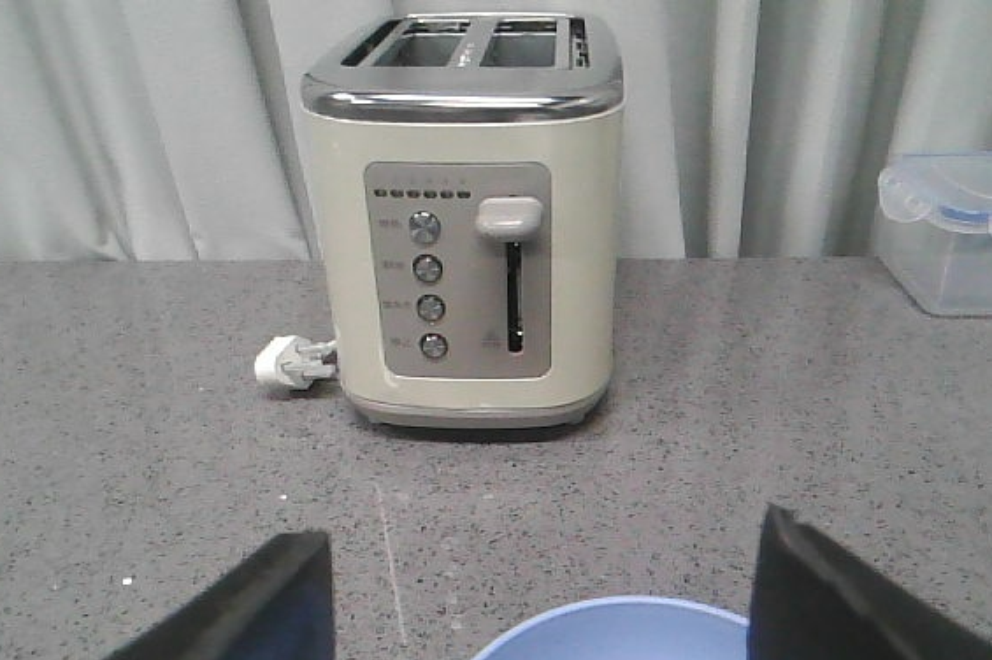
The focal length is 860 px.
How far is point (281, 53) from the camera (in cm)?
60.5
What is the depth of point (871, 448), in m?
0.45
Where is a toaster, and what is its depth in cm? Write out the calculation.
Location: (460, 222)
Edge pixels: (319, 213), (614, 225)
Size in pixels = √((614 - 319)² + (225 - 213)²) = 295 px
True size ≈ 13.8 cm
Depth = focal length · true size / size in pixels = 860 · 13.8 / 295 = 40.2 cm
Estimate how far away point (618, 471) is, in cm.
43.9
